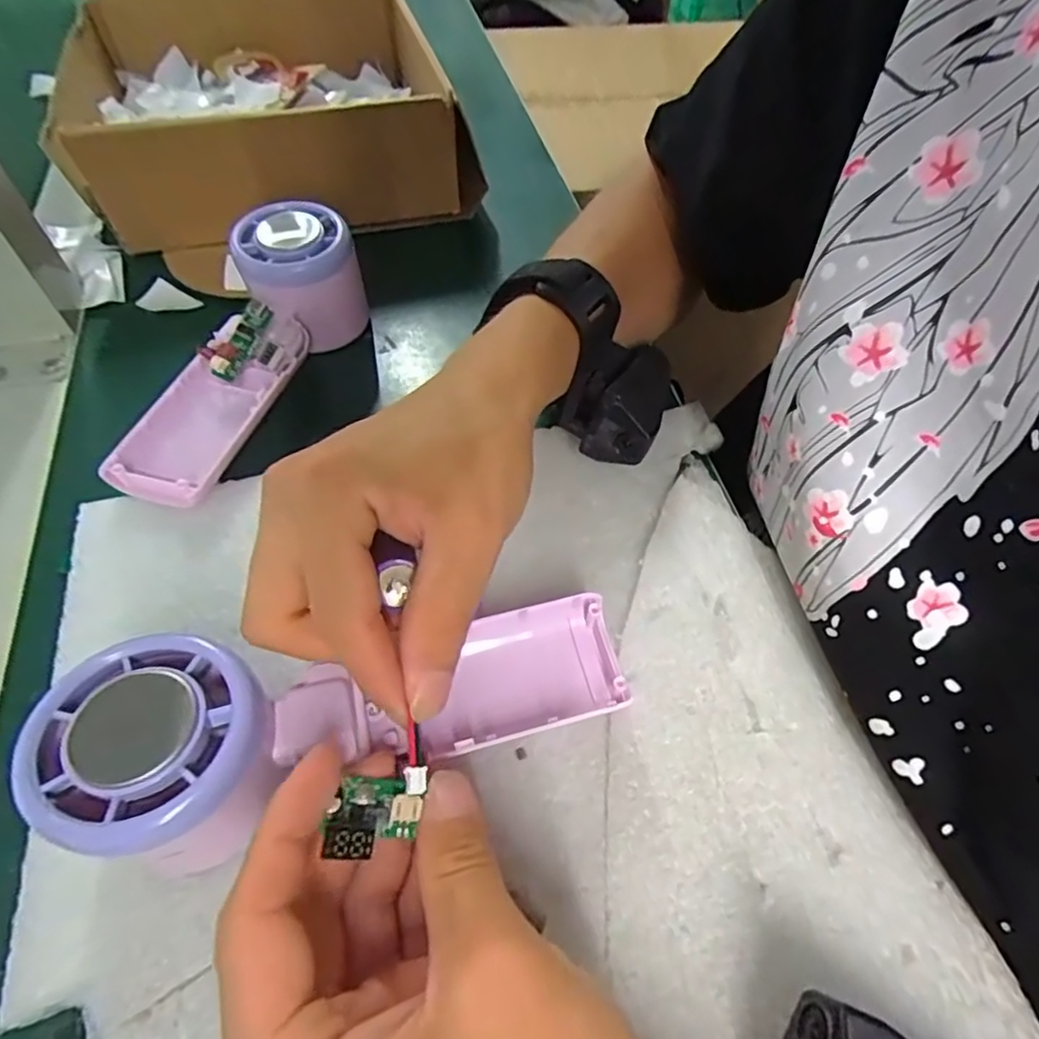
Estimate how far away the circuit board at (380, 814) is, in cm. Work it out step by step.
Edge pixels: (324, 817), (421, 816)
Physical span ≈ 2.6 cm
Span in pixels = √((421 − 324)² + (817 − 816)²) = 97 px
Focal length ≈ 630 px
Depth = focal length × physical span ÷ span in pixels = 630 × 2.6 ÷ 97 = 16.9 cm
